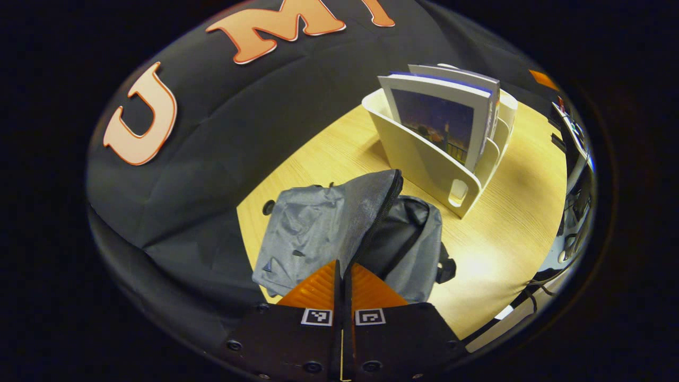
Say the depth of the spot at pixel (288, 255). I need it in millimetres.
I'd estimate 333 mm.
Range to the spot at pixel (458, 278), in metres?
Somewhere near 0.215 m.
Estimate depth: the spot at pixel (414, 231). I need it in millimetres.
Roughly 261 mm.
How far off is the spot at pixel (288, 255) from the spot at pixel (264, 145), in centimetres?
I get 38.6 cm.
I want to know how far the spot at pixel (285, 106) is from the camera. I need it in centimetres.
43.0 cm, roughly.
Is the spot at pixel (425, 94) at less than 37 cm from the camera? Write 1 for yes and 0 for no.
1
